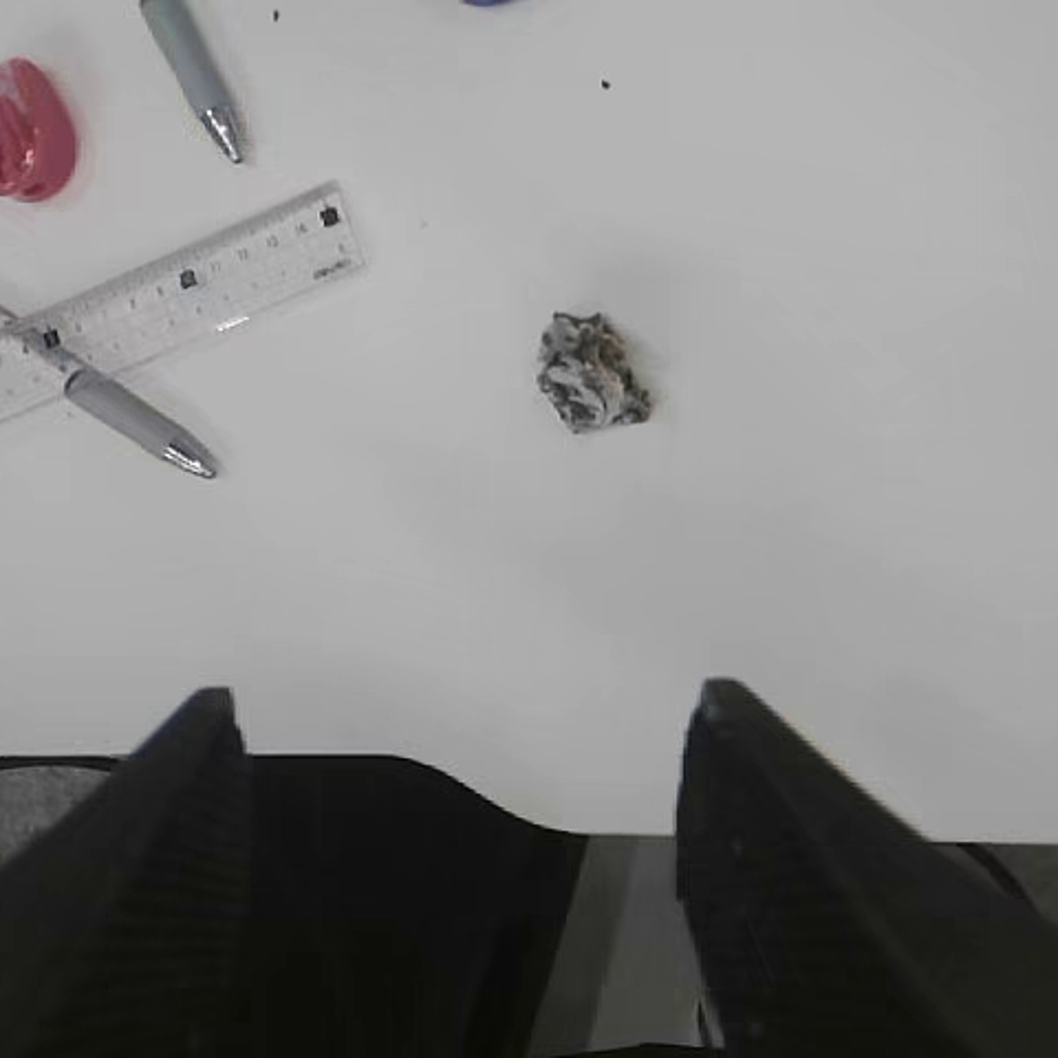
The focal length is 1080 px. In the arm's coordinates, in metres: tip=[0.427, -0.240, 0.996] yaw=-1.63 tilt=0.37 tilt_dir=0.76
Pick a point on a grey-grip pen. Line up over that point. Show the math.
Grey-grip pen: at (186, 65)
Where the gripper would land: (636, 452)
Offset right in the image ≈ -0.139 m
Offset up in the image ≈ 0.115 m
Image right, in the arm's axes = (cos(yaw), sin(yaw)) = (cos(-1.63), sin(-1.63)) = (-0.059, -0.998)
Image up, in the arm's axes = (-sin(yaw), cos(yaw)) = (0.998, -0.059)
Move = offset right * image right + offset up * image up = -0.139 * (-0.059, -0.998) + 0.115 * (0.998, -0.059) = (0.123, 0.132) m
New position = tip + move = (0.427, -0.240) + (0.123, 0.132) = (0.550, -0.108) m
Length of the move = sqrt(0.123^2 + 0.132^2) = 0.180 m
Already lined up (within 0.02 m)? 0.180 >= 0.02, so no
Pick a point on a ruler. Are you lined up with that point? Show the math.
Ruler: at (289, 252)
Where the gripper would land: (636, 452)
Offset right in the image ≈ -0.110 m
Offset up in the image ≈ 0.059 m
Image right, in the arm's axes = (cos(yaw), sin(yaw)) = (cos(-1.63), sin(-1.63)) = (-0.059, -0.998)
Image up, in the arm's axes = (-sin(yaw), cos(yaw)) = (0.998, -0.059)
Move = offset right * image right + offset up * image up = -0.110 * (-0.059, -0.998) + 0.059 * (0.998, -0.059) = (0.065, 0.106) m
New position = tip + move = (0.427, -0.240) + (0.065, 0.106) = (0.492, -0.134) m
Length of the move = sqrt(0.065^2 + 0.106^2) = 0.124 m
Lined up (within 0.02 m)? 0.124 >= 0.02, so no
